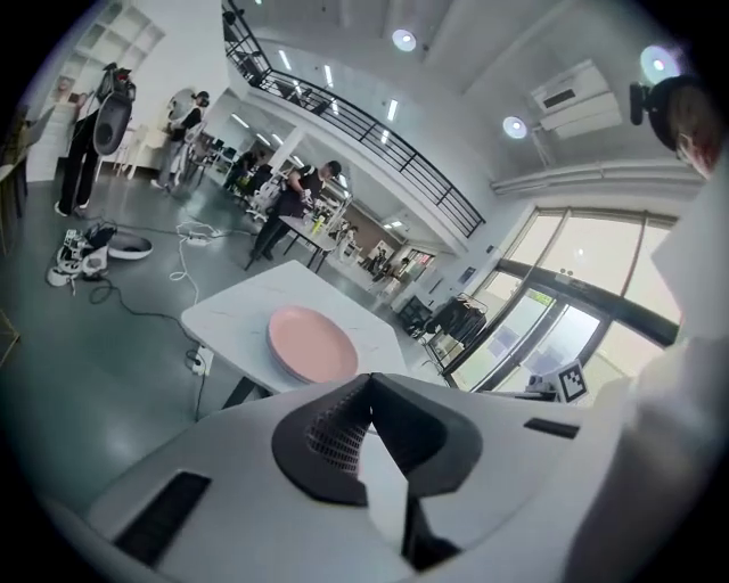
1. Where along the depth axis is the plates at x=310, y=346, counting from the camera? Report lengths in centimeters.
44.4 cm
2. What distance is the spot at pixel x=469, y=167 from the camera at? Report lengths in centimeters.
389.4 cm
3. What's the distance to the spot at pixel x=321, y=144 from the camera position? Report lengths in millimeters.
3596 mm
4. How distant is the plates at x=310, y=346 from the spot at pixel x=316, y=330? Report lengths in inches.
2.7 in
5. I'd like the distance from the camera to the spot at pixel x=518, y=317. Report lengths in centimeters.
241.9 cm
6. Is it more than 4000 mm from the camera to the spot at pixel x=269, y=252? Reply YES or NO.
NO
